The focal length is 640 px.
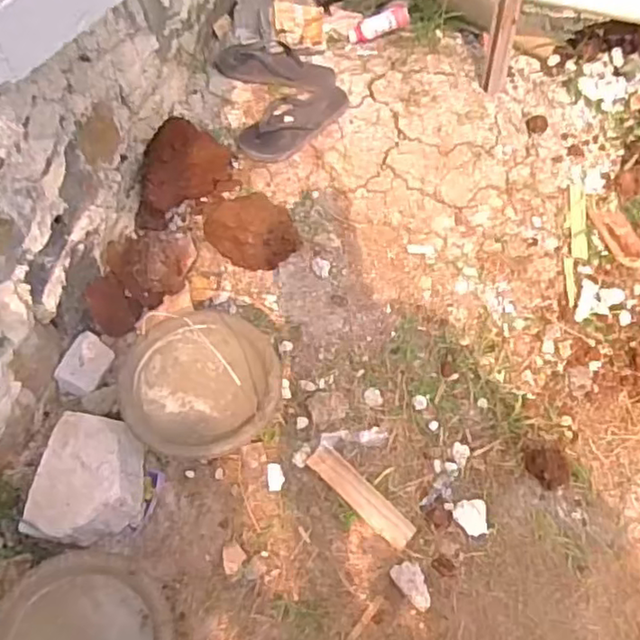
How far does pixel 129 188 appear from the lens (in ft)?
4.16

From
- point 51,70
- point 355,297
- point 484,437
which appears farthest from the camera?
point 355,297

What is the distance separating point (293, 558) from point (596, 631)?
488 millimetres

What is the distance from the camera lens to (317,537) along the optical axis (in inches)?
42.82

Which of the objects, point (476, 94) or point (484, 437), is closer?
point (484, 437)

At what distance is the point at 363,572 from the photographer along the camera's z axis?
3.479 ft

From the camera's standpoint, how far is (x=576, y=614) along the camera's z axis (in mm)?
1006

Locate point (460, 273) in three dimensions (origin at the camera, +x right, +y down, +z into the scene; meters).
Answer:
(0.285, -0.094, 1.297)

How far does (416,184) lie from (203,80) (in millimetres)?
535

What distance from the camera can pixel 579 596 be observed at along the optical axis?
1016mm

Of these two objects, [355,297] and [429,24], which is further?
[429,24]

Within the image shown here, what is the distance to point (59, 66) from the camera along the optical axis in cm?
101.6

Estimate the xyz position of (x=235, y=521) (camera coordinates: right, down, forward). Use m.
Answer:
(-0.145, 0.347, 1.098)

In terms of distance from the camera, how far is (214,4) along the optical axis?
146.5cm

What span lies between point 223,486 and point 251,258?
0.43 m

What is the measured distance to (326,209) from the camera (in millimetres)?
1346

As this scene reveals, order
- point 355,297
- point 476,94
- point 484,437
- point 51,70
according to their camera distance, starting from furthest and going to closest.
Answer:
point 476,94 > point 355,297 > point 484,437 > point 51,70

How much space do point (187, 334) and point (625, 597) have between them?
2.685ft

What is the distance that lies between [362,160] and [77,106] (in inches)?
23.05

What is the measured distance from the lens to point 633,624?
3.241 feet

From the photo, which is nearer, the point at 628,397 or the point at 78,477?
the point at 78,477

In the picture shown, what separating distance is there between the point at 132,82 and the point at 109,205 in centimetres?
23.7

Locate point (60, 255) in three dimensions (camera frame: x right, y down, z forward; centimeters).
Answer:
(-44.6, -11.1, 109.8)
